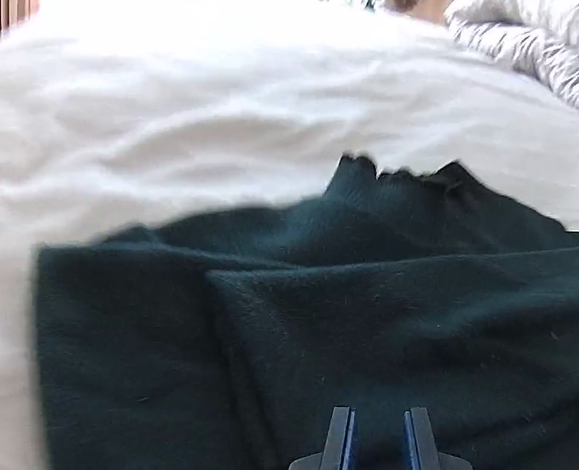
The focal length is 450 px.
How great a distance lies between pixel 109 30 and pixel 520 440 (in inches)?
32.89

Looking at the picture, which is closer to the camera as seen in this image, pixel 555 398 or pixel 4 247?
pixel 555 398

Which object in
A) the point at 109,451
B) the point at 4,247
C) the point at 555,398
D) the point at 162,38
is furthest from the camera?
the point at 162,38

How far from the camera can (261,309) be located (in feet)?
0.597

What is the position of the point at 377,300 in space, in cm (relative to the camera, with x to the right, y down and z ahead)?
(3.9, 2.9, 19.8)

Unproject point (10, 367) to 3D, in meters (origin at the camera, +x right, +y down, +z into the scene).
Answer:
(-0.148, 0.058, 0.194)

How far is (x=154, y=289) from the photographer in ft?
0.598

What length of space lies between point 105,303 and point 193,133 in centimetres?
26.8

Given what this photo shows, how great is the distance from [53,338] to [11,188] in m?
0.222

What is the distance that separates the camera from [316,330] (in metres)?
0.180

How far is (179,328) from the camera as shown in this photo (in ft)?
0.568

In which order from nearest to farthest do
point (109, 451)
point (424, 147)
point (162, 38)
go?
1. point (109, 451)
2. point (424, 147)
3. point (162, 38)

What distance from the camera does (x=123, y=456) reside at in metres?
0.126

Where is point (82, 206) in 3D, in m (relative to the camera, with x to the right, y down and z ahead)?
(-0.149, -0.026, 0.301)

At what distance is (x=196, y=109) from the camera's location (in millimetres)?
461

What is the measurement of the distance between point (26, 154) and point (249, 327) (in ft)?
1.010

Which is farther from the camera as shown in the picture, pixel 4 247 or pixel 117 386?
pixel 4 247

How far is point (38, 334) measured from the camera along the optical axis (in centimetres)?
15.3

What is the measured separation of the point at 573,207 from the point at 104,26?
32.20 inches

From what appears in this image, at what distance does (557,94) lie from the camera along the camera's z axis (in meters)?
0.900

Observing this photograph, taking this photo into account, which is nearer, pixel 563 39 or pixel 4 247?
pixel 4 247

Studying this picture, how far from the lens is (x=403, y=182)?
296 mm

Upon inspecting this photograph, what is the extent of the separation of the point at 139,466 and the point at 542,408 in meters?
0.169
